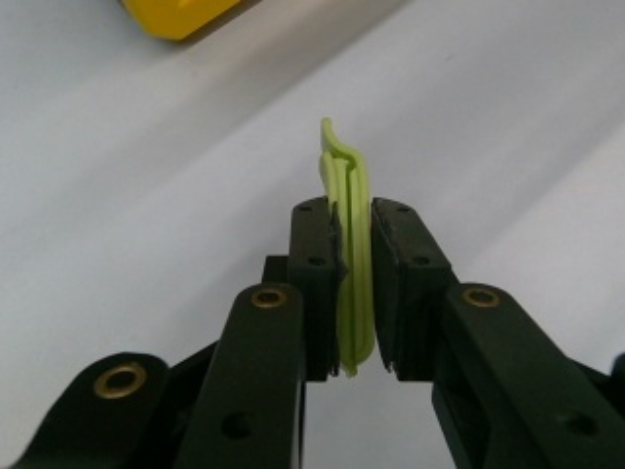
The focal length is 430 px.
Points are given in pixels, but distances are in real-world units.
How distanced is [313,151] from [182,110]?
0.197 ft

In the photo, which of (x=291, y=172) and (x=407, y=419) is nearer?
(x=407, y=419)

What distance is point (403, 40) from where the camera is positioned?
185 mm

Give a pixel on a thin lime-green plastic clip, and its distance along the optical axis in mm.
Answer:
(352,243), 92 mm

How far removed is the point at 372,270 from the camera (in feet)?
0.304

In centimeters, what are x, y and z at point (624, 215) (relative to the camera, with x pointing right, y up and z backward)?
(11.5, 0.7, -15.3)

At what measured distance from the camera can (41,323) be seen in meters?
0.157

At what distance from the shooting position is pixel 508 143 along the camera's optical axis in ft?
0.543

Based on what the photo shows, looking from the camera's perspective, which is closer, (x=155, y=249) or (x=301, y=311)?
(x=301, y=311)

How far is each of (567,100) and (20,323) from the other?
0.752 ft

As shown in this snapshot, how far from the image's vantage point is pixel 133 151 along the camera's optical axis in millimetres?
177

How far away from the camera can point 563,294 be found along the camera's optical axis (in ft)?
0.478

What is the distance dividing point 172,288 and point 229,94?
3.36 inches

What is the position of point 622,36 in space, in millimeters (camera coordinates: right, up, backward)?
(133, 85, -178)

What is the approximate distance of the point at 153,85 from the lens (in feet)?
0.616

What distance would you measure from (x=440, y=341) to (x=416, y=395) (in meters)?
0.070

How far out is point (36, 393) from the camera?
0.488 ft

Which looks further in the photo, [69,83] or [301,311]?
[69,83]
